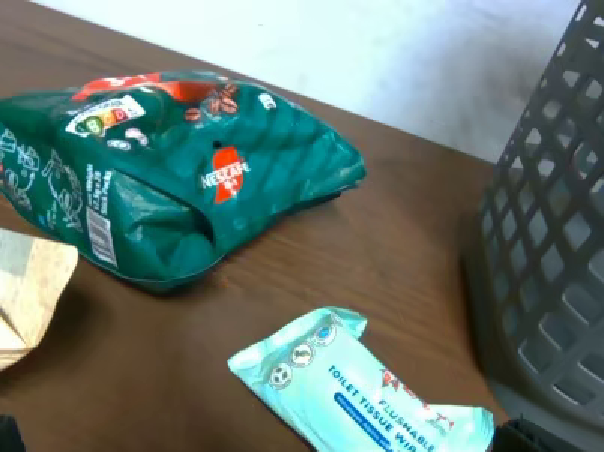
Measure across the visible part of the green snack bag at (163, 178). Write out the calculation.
Physical span ~ 23.0 cm
Opposite edges: (15, 207), (348, 144)
Span in the image = sqrt((348 - 15)**2 + (207 - 144)**2) = 339 px
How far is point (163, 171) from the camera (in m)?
0.280
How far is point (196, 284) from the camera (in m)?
0.319
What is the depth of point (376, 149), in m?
0.538
